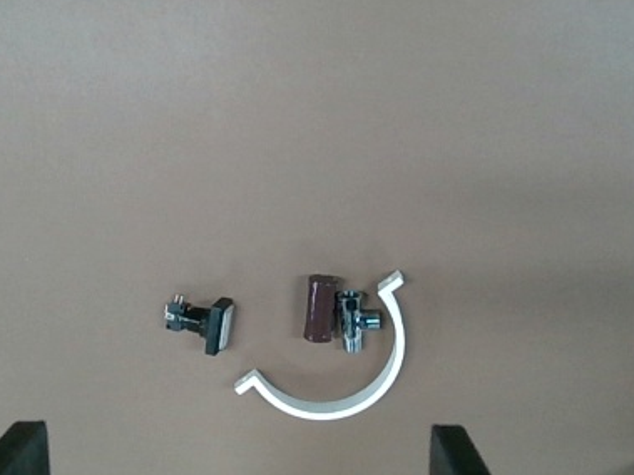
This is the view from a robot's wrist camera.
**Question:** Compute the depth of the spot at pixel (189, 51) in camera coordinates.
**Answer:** 59.2 cm

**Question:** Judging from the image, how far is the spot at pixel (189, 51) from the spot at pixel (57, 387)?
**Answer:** 37.1 cm

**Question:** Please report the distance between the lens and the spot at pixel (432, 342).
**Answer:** 65.1 cm

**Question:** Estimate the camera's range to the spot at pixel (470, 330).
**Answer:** 64.8 cm

